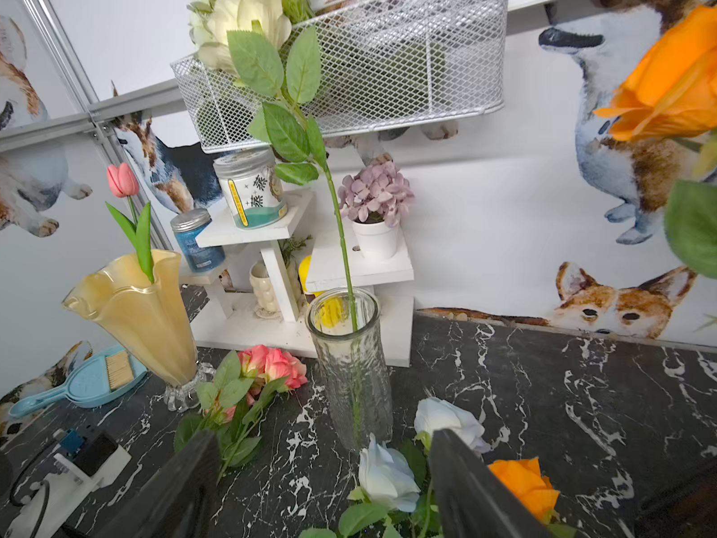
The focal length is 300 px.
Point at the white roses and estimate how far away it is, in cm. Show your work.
Location: (387, 475)
Edges: (360, 459), (419, 497)
Span in the image = √((419 - 360)² + (497 - 459)²) = 70 px
True span ≈ 6.9 cm
Distance = focal length · true span / span in the image = 300 · 6.9 / 70 = 29.6 cm
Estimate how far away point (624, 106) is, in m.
0.175
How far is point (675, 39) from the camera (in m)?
0.151
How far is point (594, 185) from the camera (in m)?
0.390
